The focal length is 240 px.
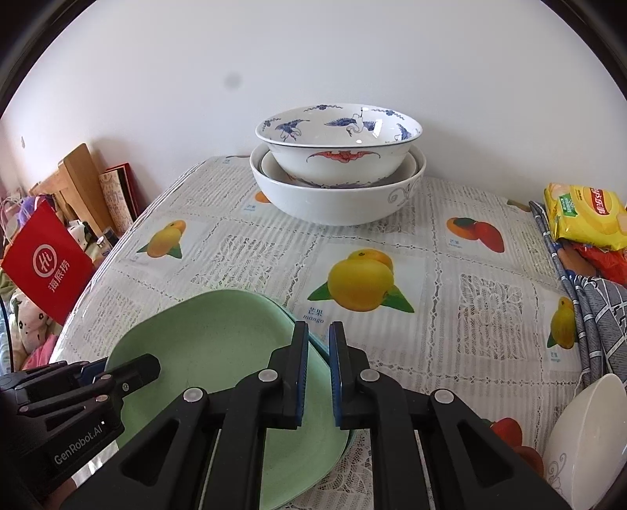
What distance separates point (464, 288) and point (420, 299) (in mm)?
50

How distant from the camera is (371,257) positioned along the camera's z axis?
218 millimetres

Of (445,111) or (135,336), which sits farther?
(445,111)

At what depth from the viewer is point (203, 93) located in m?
0.32

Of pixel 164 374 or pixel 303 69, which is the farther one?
pixel 303 69

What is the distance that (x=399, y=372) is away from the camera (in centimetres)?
15.8

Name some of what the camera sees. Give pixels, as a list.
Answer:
- lace tablecloth (482, 298)

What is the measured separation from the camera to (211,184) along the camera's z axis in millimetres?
347

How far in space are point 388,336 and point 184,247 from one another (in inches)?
9.40

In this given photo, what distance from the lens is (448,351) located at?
0.16m

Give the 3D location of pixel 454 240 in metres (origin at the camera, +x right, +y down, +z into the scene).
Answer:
(0.152, -0.031, 0.240)

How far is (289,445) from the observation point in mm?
110

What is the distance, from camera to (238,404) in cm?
6.0

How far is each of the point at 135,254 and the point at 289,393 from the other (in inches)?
11.92

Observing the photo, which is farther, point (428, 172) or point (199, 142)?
point (199, 142)

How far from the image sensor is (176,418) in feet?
0.17

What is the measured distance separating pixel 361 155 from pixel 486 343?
0.19 m

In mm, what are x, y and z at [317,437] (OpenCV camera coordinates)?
(-1, 92, 108)
